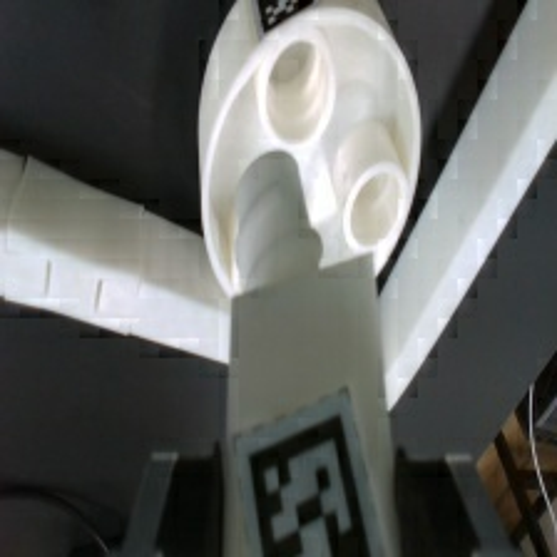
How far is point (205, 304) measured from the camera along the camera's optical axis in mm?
192

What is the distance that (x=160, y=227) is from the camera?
7.80 inches

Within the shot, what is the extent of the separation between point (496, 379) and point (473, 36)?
199 mm

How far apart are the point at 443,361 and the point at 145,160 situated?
0.236m

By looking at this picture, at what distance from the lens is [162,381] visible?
25.2cm

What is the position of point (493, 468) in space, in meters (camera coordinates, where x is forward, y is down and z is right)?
(2.113, 0.587, 1.131)

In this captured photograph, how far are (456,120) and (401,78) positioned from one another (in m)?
0.069

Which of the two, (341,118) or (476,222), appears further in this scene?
(476,222)

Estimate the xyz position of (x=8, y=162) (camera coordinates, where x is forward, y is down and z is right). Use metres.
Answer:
(0.171, -0.027, -0.119)

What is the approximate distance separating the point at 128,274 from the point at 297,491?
129mm

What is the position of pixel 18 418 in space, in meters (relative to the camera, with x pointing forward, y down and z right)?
(0.238, 0.049, -0.159)

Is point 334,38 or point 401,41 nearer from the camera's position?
point 334,38

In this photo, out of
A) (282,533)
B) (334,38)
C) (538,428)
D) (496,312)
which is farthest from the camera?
(538,428)

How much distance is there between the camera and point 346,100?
177mm

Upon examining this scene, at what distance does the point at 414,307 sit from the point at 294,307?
171 mm

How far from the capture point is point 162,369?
24.7cm

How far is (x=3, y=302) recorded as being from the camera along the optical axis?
8.01 inches

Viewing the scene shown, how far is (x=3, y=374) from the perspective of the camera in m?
0.222

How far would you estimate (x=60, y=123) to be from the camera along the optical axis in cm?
17.4

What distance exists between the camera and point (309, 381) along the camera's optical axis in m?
0.079

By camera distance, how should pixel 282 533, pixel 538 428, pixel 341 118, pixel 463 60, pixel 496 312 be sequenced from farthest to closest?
pixel 538 428
pixel 496 312
pixel 463 60
pixel 341 118
pixel 282 533

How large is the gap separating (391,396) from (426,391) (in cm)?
7.7

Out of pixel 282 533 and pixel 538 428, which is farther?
pixel 538 428
